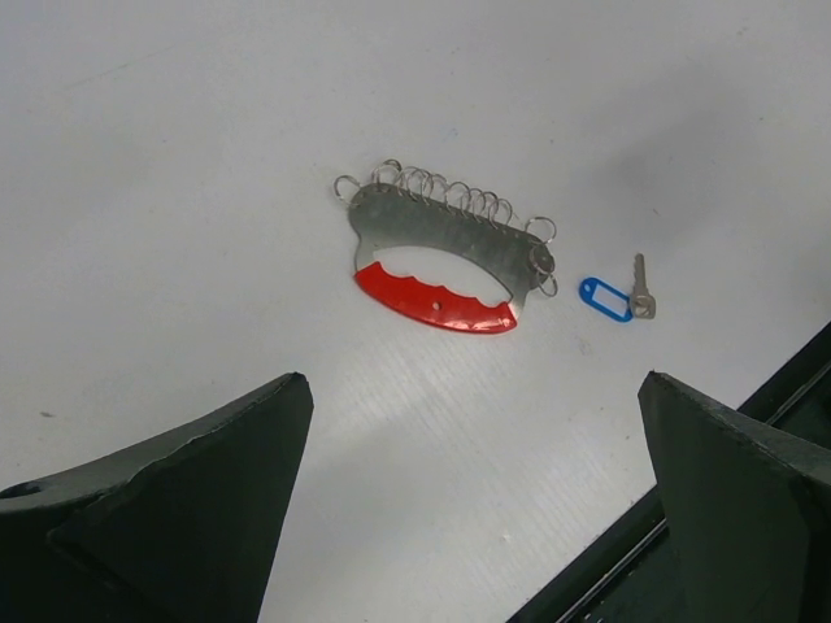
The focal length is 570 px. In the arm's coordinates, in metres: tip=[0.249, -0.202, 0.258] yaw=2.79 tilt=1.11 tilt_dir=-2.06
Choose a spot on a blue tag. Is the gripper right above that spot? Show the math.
Blue tag: pixel (600, 295)
Where the gripper would land: (381, 418)
Offset right in the image ~ 0.161 m
Offset up in the image ~ 0.096 m
Image right, in the arm's axes = (cos(yaw), sin(yaw)) = (cos(2.79), sin(2.79)) = (-0.939, 0.344)
Image up, in the arm's axes = (-sin(yaw), cos(yaw)) = (-0.344, -0.939)
Move = offset right * image right + offset up * image up = 0.161 * (-0.939, 0.344) + 0.096 * (-0.344, -0.939) = (-0.184, -0.035) m
Target = tip + move = (0.249, -0.202) + (-0.184, -0.035) = (0.065, -0.237) m
Distance to move = sqrt((-0.184)**2 + (-0.035)**2) = 0.187 m
Lined up (within 0.02 m)? 0.187 >= 0.02, so no
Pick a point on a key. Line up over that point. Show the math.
Key: pixel (643, 304)
Where the gripper would land: (381, 418)
Offset right in the image ~ 0.197 m
Offset up in the image ~ 0.091 m
Image right, in the arm's axes = (cos(yaw), sin(yaw)) = (cos(2.79), sin(2.79)) = (-0.939, 0.344)
Image up, in the arm's axes = (-sin(yaw), cos(yaw)) = (-0.344, -0.939)
Move = offset right * image right + offset up * image up = 0.197 * (-0.939, 0.344) + 0.091 * (-0.344, -0.939) = (-0.216, -0.018) m
Target = tip + move = (0.249, -0.202) + (-0.216, -0.018) = (0.033, -0.220) m
Distance to move = sqrt((-0.216)**2 + (-0.018)**2) = 0.217 m
Lined up already (within 0.02 m)? 0.217 >= 0.02, so no
